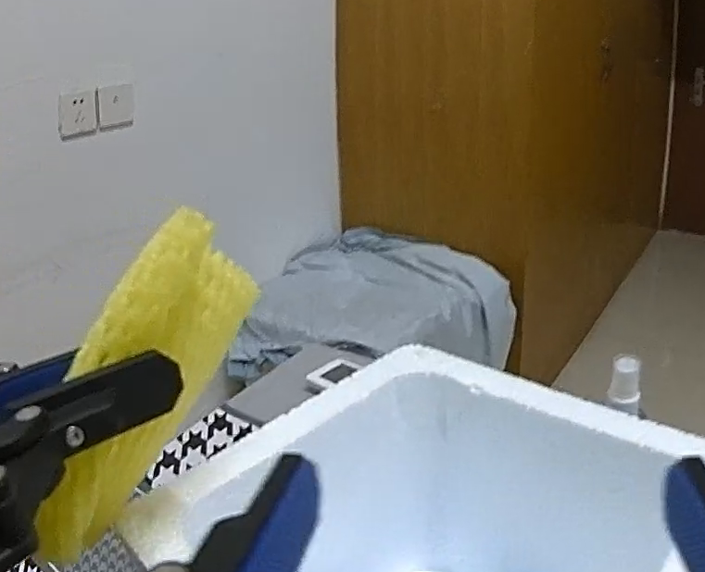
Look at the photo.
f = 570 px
(1) For the log: distance between the foam box at [582, 501] and the spot at pixel [189, 436]? Reply in plain English.
Solution: The foam box at [582, 501] and the spot at pixel [189, 436] are 38.4 cm apart.
(2) Determine whether the spot at pixel [335, 227] is located at a distance greater than 70 cm from the camera.
Solution: yes
(3) What is the distance between the spot at pixel [500, 217] and the spot at pixel [335, 227], measured point to point? Reply in plain English.
Solution: Between the spot at pixel [500, 217] and the spot at pixel [335, 227], the distance is 53.2 cm.
